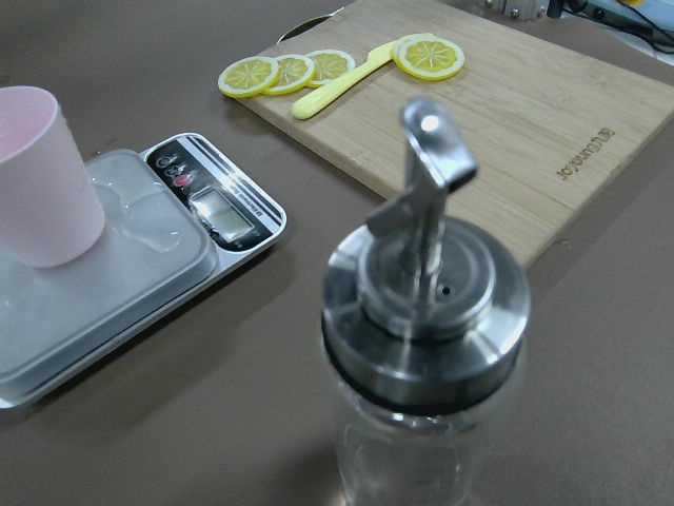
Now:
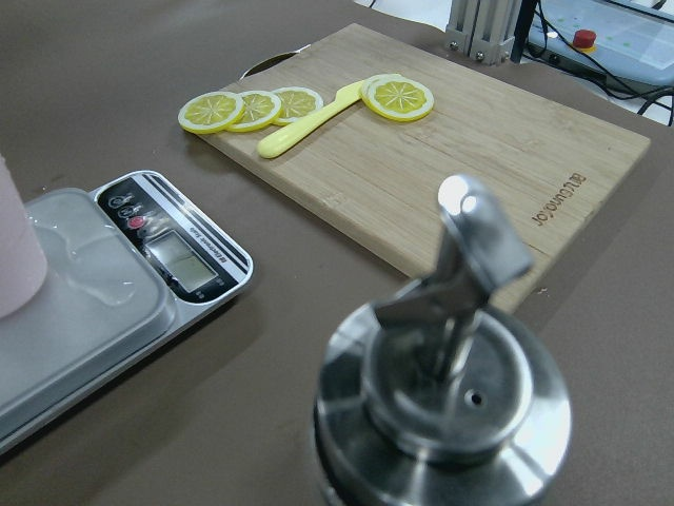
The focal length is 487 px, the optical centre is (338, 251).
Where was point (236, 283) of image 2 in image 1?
[271, 234]
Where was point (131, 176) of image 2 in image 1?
[176, 138]
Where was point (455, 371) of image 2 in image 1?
[431, 270]
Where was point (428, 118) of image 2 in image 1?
[458, 77]
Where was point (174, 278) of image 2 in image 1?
[215, 230]
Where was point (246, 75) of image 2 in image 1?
[282, 39]
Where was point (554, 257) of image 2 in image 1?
[576, 210]
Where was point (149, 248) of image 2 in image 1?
[192, 203]
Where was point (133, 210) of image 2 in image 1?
[178, 169]
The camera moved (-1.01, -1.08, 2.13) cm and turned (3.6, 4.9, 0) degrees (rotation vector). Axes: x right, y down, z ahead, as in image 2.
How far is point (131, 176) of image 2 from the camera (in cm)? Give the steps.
In image 1: (176, 138)
Lens distortion: small
With the camera's turn undone = (176, 138) rotated by (-3.6, -4.9, 0) degrees = (131, 167)
Disparity in y = 167 - 176 = -9 px, too small to triangulate
Depth by eye ≈ 36.6 cm
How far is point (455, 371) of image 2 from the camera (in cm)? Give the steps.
In image 1: (431, 270)
Lens distortion: small
With the camera's turn undone = (431, 270) rotated by (-3.6, -4.9, 0) degrees = (389, 300)
Disparity in y = 300 - 371 = -71 px
Pixels from centre = 300 - 251 = 49 px
Depth = (focal length · move down - pixels from centre · move ahead) / disparity = (487 · (-1.08) - 49 · 2.13) / (-71) = (-525.96 - 104.37) / (-71) = -630.33 / (-71) = 8.9 cm
